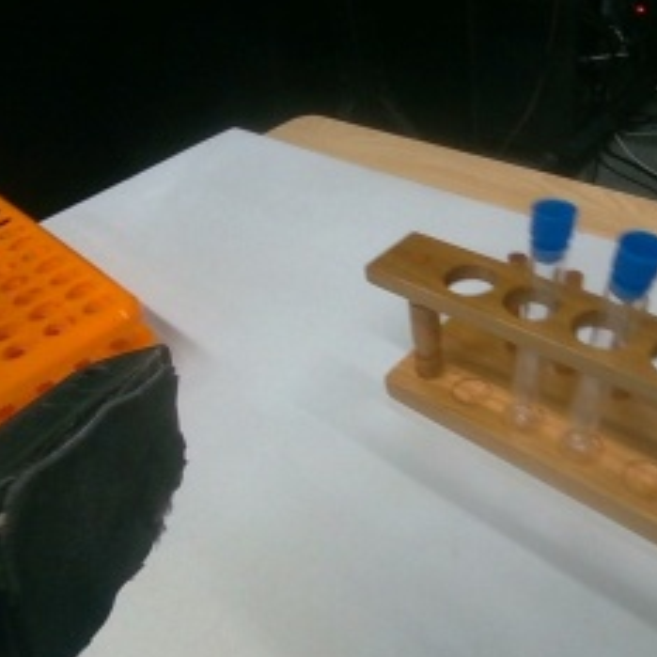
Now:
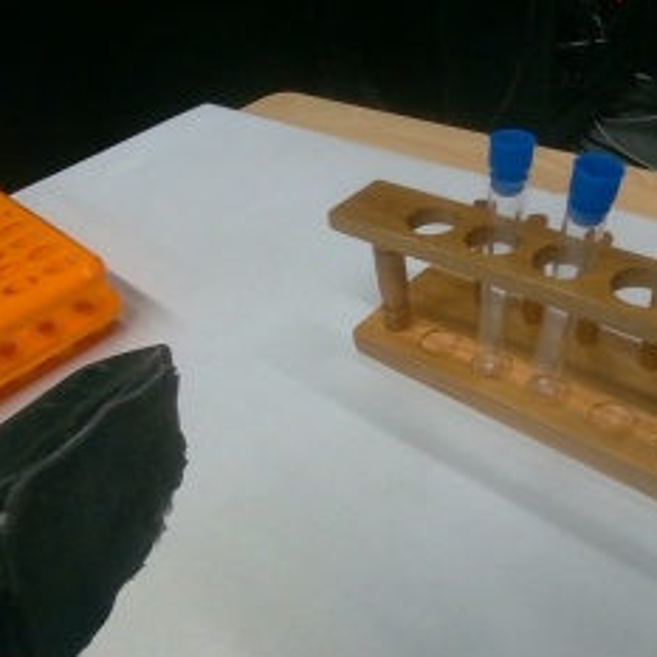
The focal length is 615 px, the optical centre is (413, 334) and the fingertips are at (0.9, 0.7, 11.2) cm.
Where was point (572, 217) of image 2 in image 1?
[614, 292]
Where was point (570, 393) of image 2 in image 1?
[603, 450]
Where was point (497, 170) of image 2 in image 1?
[538, 239]
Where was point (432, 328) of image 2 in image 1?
[464, 376]
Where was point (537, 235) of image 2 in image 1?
[575, 299]
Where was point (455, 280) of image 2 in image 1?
[485, 325]
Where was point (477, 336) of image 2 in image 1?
[510, 387]
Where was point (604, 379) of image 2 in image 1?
[637, 435]
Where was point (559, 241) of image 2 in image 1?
[598, 307]
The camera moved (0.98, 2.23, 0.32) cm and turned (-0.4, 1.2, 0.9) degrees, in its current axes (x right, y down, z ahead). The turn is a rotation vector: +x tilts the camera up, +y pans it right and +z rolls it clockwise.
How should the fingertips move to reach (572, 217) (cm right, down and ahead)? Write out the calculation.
Match in image 1: (614, 292)
Lens distortion: small
Corrected for the turn = (614, 292) rotated by (0.4, -1.2, -0.9) degrees = (599, 285)
Parallax in y = 285 - 217 = 68 px
Pixels from centre = 285 - 334 = -49 px
Depth = (focal length * move down - pixels from centre * move ahead) / parallax = (615 * 2.23 - (-49) * 0.32) / 68 = (1371.45 - (-15.68)) / 68 = 1387.13 / 68 = 20.4 cm
Right of the camera = (x - centre x) * depth / focal length = (572 - 413) * 20.4 / 615 = 5.3 cm
Down from the camera = (y - centre y) * depth / focal length = (217 - 334) * 20.4 / 615 = -3.9 cm
Offset = (right, down, depth) - fingertips = (5.3, -3.9, 20.4) - (0.9, 0.7, 11.2) = (4.4, -4.6, 9.2) cm
Between the fingers? no
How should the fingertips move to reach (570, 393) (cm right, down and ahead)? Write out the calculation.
Match in image 1: (603, 450)
Lens distortion: small
Corrected for the turn = (603, 450) rotated by (0.4, -1.2, -0.9) degrees = (590, 442)
Parallax in y = 442 - 393 = 49 px
Pixels from centre = 442 - 334 = 108 px
Depth = (focal length * move down - pixels from centre * move ahead) / parallax = (615 * 2.23 - 108 * 0.32) / 49 = (1371.45 - 34.56) / 49 = 1336.89 / 49 = 27.3 cm
Right of the camera = (x - centre x) * depth / focal length = (570 - 413) * 27.3 / 615 = 7.0 cm
Down from the camera = (y - centre y) * depth / focal length = (393 - 334) * 27.3 / 615 = 2.6 cm
Offset = (right, down, depth) - fingertips = (7.0, 2.6, 27.3) - (0.9, 0.7, 11.2) = (6.1, 1.9, 16.1) cm
Between the fingers? no
